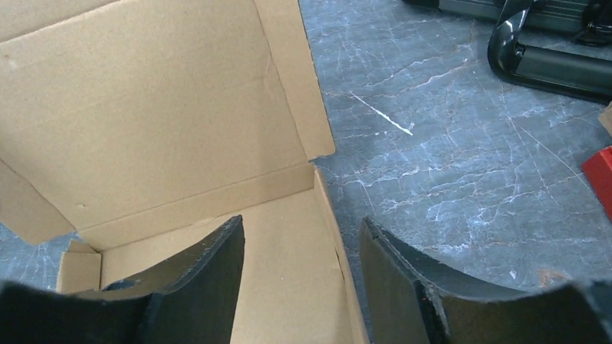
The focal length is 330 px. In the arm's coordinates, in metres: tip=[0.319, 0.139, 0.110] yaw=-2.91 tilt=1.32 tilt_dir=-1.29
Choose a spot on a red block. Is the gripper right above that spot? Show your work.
Red block: pixel (608, 169)
Going straight down, the gripper lands at: (329, 266)
Offset right in the image ~ 0.180 m
Offset up in the image ~ 0.048 m
Image right, in the arm's axes = (cos(yaw), sin(yaw)) = (cos(-2.91), sin(-2.91)) = (-0.973, -0.230)
Image up, in the arm's axes = (-sin(yaw), cos(yaw)) = (0.230, -0.973)
Move = offset right * image right + offset up * image up = 0.180 * (-0.973, -0.230) + 0.048 * (0.230, -0.973) = (-0.164, -0.088) m
Goal = tip + move = (0.319, 0.139) + (-0.164, -0.088) = (0.155, 0.051) m
Distance to move = sqrt((-0.164)**2 + (-0.088)**2) = 0.186 m
Lined up (within 0.02 m)? 0.186 >= 0.02, so no
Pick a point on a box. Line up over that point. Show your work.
Box: pixel (155, 130)
Going straight down, the gripper lands at: (329, 266)
Offset right in the image ~ -0.100 m
Offset up in the image ~ 0.074 m
Image right, in the arm's axes = (cos(yaw), sin(yaw)) = (cos(-2.91), sin(-2.91)) = (-0.973, -0.230)
Image up, in the arm's axes = (-sin(yaw), cos(yaw)) = (0.230, -0.973)
Move = offset right * image right + offset up * image up = -0.100 * (-0.973, -0.230) + 0.074 * (0.230, -0.973) = (0.114, -0.049) m
Goal = tip + move = (0.319, 0.139) + (0.114, -0.049) = (0.433, 0.090) m
Distance to move = sqrt(0.114**2 + (-0.049)**2) = 0.124 m
Lined up to begin with (within 0.02 m)? 0.124 >= 0.02, so no
